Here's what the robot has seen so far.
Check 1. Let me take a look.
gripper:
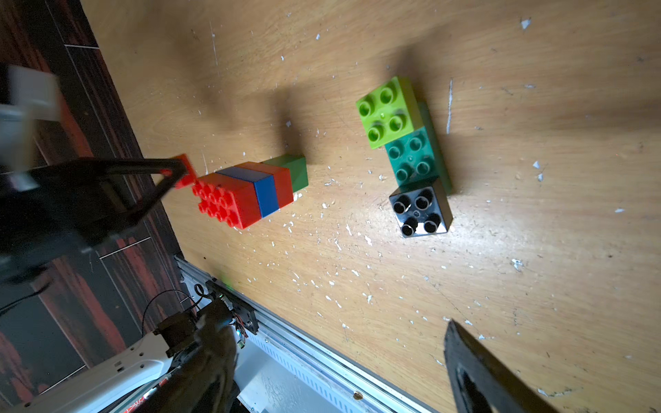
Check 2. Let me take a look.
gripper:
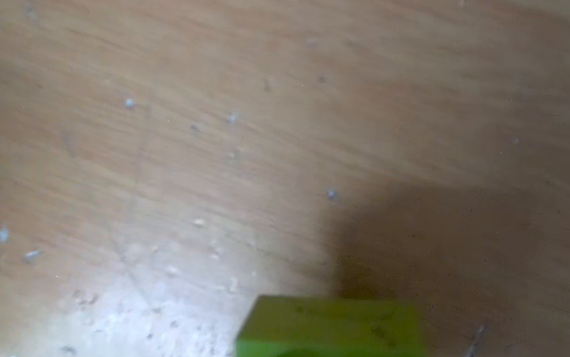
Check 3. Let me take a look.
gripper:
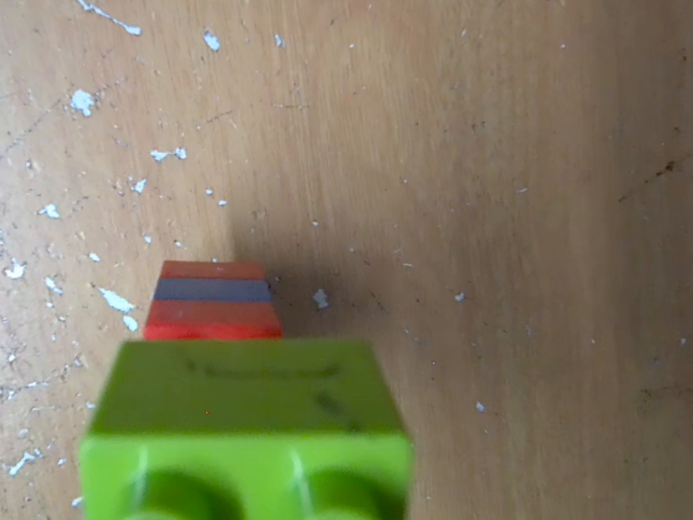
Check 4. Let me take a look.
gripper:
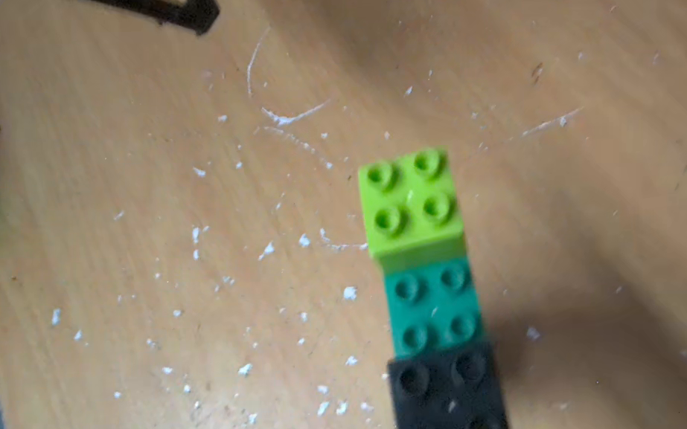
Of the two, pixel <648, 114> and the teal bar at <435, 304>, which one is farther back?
pixel <648, 114>

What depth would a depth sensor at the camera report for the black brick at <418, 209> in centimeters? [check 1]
14.9 cm

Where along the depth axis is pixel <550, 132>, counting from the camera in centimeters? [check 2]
9.9 cm

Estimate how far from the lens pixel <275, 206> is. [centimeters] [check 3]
21.9 cm

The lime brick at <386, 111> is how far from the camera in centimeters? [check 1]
14.2 cm

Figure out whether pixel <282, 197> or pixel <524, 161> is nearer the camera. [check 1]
pixel <524, 161>

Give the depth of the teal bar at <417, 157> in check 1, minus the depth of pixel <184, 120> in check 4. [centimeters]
-27.5 cm

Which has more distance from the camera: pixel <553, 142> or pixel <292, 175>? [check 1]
pixel <292, 175>

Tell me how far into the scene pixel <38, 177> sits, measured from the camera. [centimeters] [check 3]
19.2 cm

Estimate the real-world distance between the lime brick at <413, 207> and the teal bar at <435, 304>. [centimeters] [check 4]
3.1 cm

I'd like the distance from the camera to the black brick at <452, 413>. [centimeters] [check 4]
13.6 cm

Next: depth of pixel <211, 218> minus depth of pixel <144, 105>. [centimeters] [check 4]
-7.0 cm

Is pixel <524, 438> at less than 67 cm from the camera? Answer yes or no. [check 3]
yes

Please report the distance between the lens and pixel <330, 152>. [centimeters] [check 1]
22.6 cm

